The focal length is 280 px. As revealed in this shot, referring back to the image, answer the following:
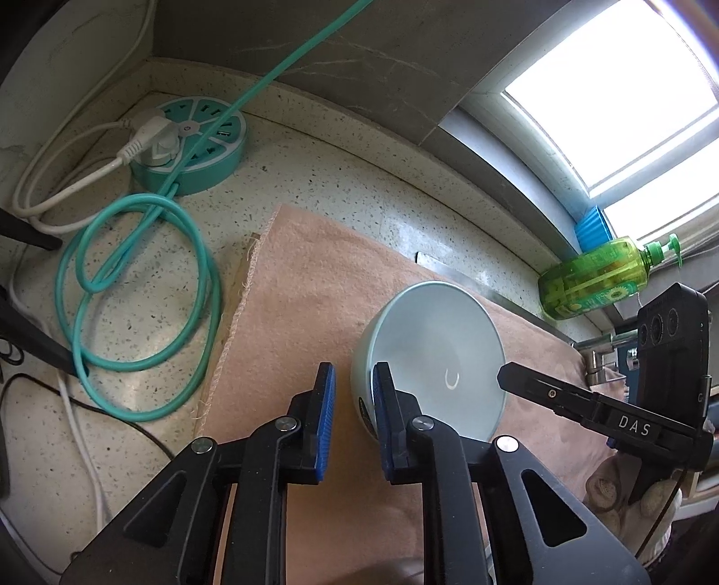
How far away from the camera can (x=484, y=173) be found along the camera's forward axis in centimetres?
29.1

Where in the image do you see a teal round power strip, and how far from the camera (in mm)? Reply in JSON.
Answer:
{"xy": [189, 141], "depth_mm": 175}

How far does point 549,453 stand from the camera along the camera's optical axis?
25.6 cm

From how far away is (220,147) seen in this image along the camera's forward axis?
18.9 centimetres

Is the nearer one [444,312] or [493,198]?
[444,312]

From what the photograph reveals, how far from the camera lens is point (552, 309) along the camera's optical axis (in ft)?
1.239

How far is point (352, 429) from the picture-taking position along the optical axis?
166mm

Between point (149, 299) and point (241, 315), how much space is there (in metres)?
0.086

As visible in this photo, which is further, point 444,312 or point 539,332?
point 539,332

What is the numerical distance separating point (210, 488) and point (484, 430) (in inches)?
6.17

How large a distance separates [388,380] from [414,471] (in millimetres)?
42

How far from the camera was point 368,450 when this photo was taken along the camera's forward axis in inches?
6.54

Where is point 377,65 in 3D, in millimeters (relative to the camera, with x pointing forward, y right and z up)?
(195, 22, 224)

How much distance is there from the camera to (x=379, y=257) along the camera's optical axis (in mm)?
219

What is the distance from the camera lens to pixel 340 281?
7.64 inches

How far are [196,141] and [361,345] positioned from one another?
213 millimetres

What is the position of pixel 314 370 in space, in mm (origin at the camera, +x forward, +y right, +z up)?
(167, -25, -44)

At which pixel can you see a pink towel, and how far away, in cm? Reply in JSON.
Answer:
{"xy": [306, 297], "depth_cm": 17.7}

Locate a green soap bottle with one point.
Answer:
(592, 276)

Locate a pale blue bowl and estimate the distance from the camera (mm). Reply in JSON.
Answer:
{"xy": [433, 356], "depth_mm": 170}

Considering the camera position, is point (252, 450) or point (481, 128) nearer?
point (252, 450)
